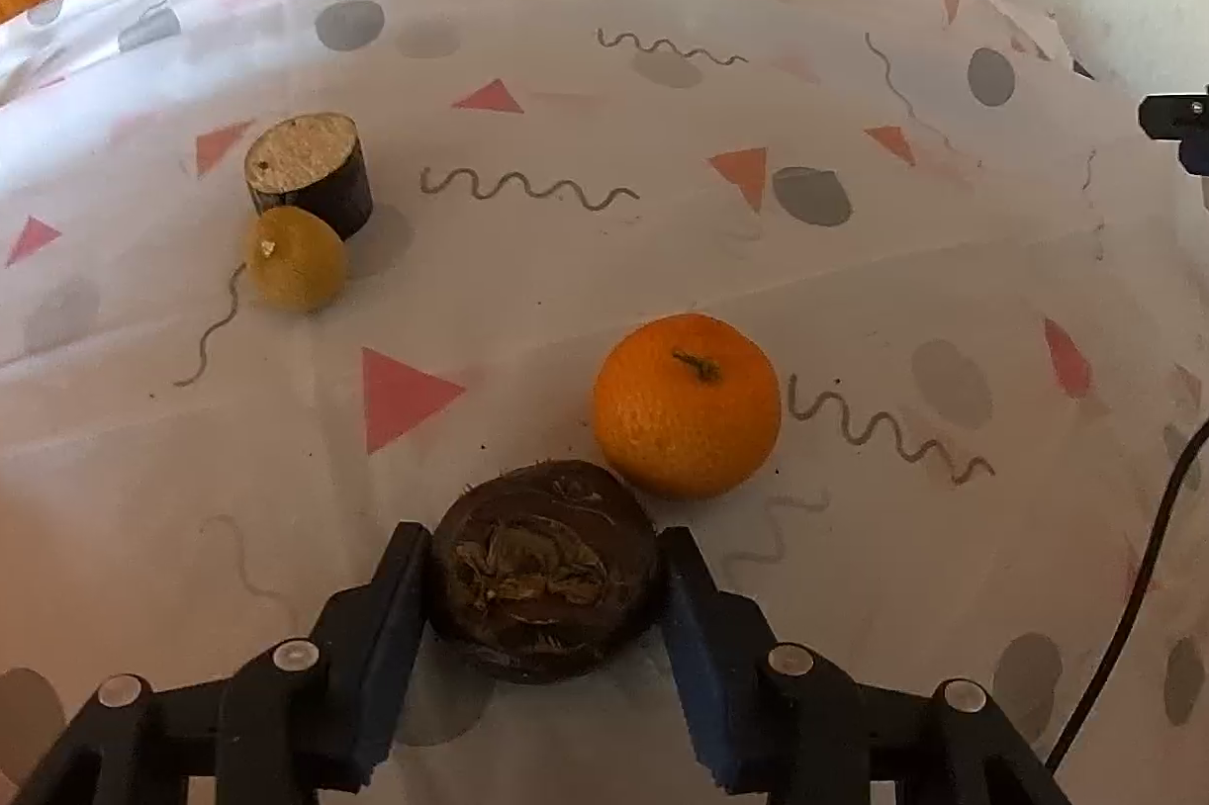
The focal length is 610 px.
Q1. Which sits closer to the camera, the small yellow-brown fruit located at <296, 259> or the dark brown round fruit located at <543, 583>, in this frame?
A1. The dark brown round fruit is closest.

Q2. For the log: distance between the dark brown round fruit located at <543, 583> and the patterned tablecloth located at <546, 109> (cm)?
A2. About 17.2 centimetres apart.

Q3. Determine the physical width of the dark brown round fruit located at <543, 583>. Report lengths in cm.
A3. 4.1 centimetres or so.

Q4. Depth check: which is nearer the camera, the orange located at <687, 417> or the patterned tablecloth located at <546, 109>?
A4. Pretty sure it's the orange.

